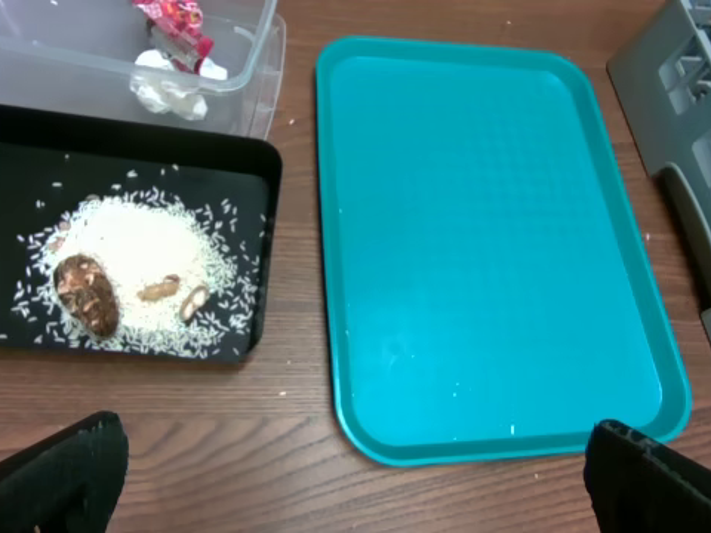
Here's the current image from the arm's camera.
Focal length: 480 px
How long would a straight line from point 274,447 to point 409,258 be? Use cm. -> Just about 18.9 centimeters.
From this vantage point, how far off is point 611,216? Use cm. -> That's 47.7 centimeters.
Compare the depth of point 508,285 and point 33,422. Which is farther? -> Probably point 508,285.
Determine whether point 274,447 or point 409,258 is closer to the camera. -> Closer: point 274,447
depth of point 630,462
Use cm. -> It's about 8.1 centimeters away.
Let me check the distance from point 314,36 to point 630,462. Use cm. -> They're about 51.9 centimeters apart.
